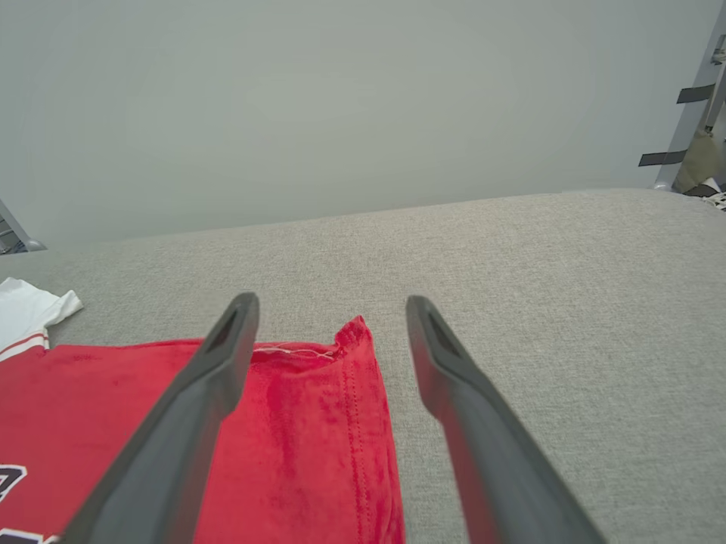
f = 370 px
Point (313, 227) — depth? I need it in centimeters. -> Around 40.4 centimeters.
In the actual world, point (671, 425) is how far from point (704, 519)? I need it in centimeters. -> Around 4.6 centimeters.
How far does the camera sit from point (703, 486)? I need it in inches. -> Around 7.2 inches.
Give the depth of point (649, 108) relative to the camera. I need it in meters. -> Around 0.562 meters.
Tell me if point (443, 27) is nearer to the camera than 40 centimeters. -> No.
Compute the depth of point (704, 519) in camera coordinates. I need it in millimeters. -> Around 173 millimeters.
